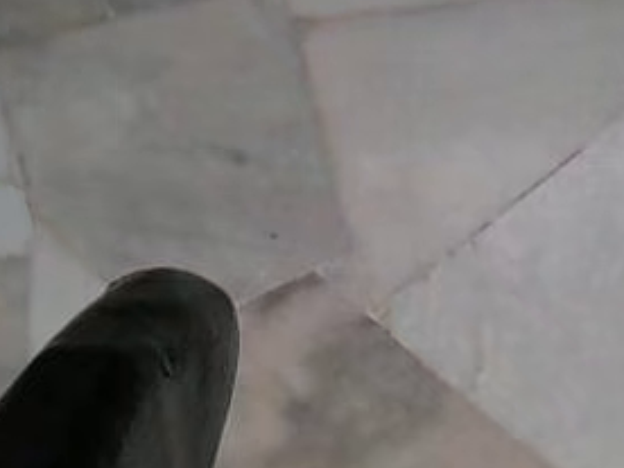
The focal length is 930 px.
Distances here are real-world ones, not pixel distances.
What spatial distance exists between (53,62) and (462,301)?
40.7 cm

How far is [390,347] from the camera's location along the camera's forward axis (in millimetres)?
696

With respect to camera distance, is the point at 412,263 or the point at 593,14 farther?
the point at 412,263

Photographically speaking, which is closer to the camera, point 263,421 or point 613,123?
point 613,123

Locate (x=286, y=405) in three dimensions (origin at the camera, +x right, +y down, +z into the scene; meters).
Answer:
(-0.019, 0.137, 0.744)

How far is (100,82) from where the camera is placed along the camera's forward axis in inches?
31.22

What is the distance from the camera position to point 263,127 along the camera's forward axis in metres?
0.725

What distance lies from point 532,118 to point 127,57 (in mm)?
339

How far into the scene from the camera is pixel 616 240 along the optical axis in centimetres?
61.6

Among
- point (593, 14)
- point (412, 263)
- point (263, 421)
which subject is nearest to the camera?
point (593, 14)

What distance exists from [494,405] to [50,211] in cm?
42.1

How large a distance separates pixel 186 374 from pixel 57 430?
0.67 inches

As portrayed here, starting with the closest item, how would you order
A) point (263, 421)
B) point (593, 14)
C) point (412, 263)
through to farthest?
point (593, 14), point (412, 263), point (263, 421)

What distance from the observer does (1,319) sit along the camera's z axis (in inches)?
34.77

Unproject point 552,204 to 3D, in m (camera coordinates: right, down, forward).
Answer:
(0.170, -0.021, 0.632)

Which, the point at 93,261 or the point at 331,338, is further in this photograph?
the point at 93,261

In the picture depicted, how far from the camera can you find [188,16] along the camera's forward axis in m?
0.744

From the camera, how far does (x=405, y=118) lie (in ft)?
2.204

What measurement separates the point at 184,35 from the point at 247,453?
0.339m

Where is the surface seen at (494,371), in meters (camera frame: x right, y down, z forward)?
(0.134, 0.101, 0.660)

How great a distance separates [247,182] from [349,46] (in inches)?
5.30

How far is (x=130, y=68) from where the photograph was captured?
777mm

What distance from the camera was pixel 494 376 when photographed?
2.167 ft
